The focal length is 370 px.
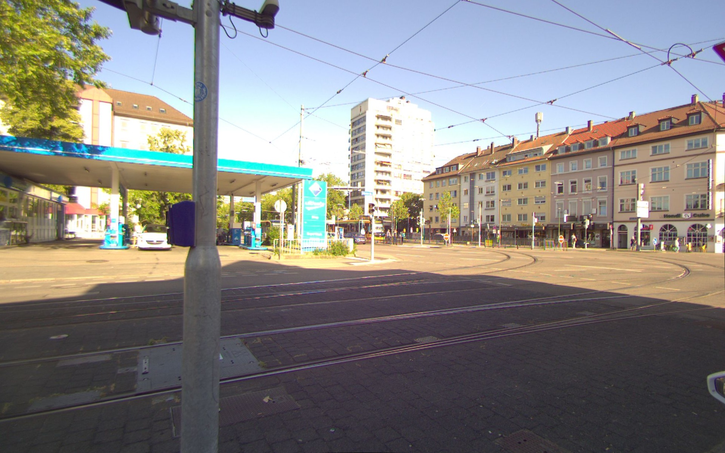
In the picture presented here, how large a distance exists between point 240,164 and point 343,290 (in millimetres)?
16126

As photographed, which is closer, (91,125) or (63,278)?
(63,278)

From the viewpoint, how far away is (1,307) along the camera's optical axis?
6.12m

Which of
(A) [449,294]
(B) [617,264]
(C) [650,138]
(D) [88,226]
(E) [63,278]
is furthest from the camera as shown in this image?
(C) [650,138]

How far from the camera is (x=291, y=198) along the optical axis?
111ft

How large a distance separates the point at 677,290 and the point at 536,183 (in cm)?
6170

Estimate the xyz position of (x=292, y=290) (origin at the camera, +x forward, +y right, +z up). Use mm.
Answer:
(8360, -1649, -1313)

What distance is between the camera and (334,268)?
13709mm

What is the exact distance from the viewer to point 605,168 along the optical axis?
2191 inches

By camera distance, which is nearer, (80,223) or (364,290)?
(364,290)

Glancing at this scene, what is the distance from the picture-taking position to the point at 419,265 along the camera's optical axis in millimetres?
14872

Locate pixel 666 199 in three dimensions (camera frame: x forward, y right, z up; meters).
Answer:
(49.02, 39.70, 3.80)

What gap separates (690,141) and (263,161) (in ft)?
187

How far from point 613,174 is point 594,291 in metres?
56.2

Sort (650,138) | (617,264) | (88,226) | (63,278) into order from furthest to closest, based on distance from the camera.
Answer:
(650,138), (88,226), (617,264), (63,278)

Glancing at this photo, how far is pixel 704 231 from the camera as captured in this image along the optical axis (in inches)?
1795

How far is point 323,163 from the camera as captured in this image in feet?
108

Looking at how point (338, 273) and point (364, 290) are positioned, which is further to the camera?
point (338, 273)

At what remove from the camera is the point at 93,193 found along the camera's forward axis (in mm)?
48123

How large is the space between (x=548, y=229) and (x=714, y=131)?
24338 mm

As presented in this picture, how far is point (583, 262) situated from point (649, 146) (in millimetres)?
46898

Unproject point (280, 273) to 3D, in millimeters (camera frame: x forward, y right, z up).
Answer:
(11563, -2639, -1336)

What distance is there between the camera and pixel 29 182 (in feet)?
86.3
